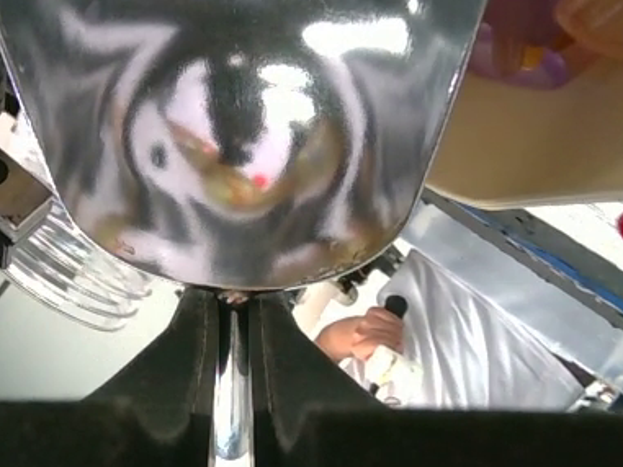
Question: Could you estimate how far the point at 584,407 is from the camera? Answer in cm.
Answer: 104.1

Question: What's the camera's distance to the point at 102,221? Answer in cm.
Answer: 10.1

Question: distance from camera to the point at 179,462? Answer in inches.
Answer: 1.9

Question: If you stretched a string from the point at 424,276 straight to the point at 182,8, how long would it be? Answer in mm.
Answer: 1076

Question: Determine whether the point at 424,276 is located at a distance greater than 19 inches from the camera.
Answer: Yes

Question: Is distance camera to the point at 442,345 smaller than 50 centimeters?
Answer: No

